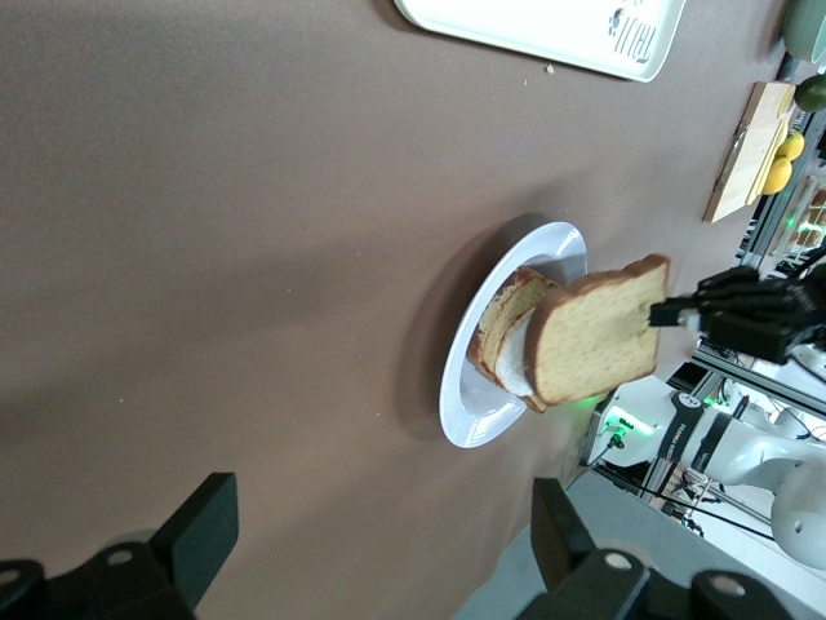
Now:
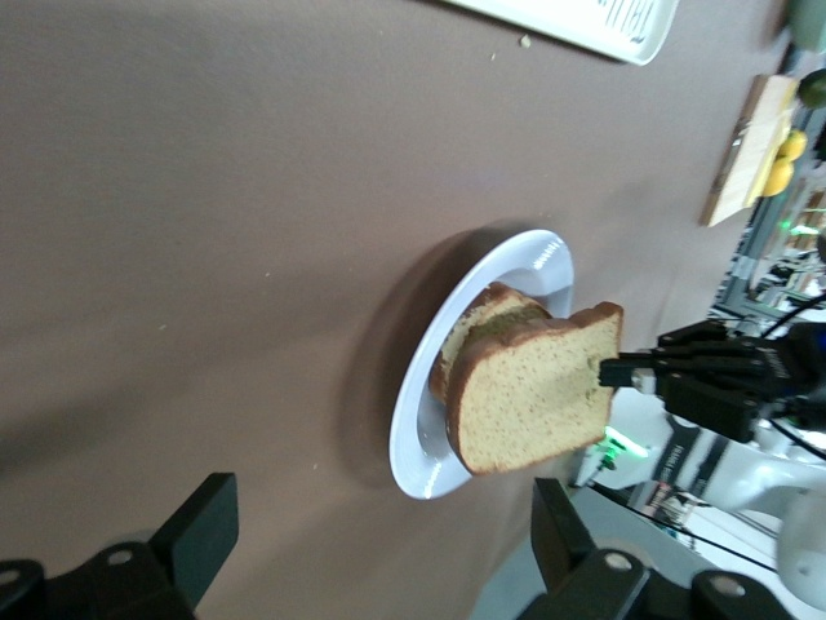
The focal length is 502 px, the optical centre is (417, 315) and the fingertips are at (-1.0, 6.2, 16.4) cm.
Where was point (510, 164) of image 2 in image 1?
[535, 168]
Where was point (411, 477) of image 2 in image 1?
[454, 428]
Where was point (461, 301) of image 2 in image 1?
[498, 279]
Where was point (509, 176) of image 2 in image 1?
[534, 178]
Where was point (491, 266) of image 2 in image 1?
[521, 251]
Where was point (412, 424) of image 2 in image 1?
[456, 383]
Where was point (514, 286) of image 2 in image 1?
[537, 269]
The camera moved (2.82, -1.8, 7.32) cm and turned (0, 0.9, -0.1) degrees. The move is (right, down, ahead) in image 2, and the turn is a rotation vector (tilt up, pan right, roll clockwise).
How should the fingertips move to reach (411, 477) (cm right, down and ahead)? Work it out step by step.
In image 1: (454, 428)
Lens distortion: small
Corrected for the turn = (454, 428) rotated by (0, -0.9, 0.1) degrees = (446, 428)
Shift in y = 428 − 477 = -49 px
Pixels from centre = 428 − 315 = 113 px
Depth = (focal length × move down − pixels from centre × move ahead) / shift = (502 × (-1.8) − 113 × 7.32) / (-49) = (-903.6 − 827.16) / (-49) = -1730.76 / (-49) = 35.3 cm
Right of the camera = (x − centre x) × depth / focal length = (411 − 417) × 35.3 / 502 = -0.4 cm
Down from the camera = (y − centre y) × depth / focal length = (477 − 315) × 35.3 / 502 = 11.4 cm
From the fingertips = (right, down, depth) − fingertips = (-0.4, 11.4, 35.3) − (-1.0, 6.2, 16.4) = (0.6, 5.2, 18.9) cm
Would closing now pinch that exact spot? no
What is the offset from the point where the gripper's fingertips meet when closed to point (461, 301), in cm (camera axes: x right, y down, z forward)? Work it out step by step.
In image 1: (498, 279)
Lens distortion: small
Corrected for the turn = (498, 279) rotated by (0, -0.9, 0.1) degrees = (490, 279)
Shift in x = 490 − 461 = 29 px
Pixels from centre = 490 − 417 = 73 px
Depth = (focal length × move right − pixels from centre × move ahead) / shift = (502 × 2.82 − 73 × 7.32) / 29 = (1415.64 − 534.36) / 29 = 881.28 / 29 = 30.4 cm
Right of the camera = (x − centre x) × depth / focal length = (461 − 417) × 30.4 / 502 = 2.7 cm
Down from the camera = (y − centre y) × depth / focal length = (301 − 315) × 30.4 / 502 = -0.8 cm
From the fingertips = (right, down, depth) − fingertips = (2.7, -0.8, 30.4) − (-1.0, 6.2, 16.4) = (3.7, -7.0, 14.0) cm
Would closing now pinch that exact spot? no
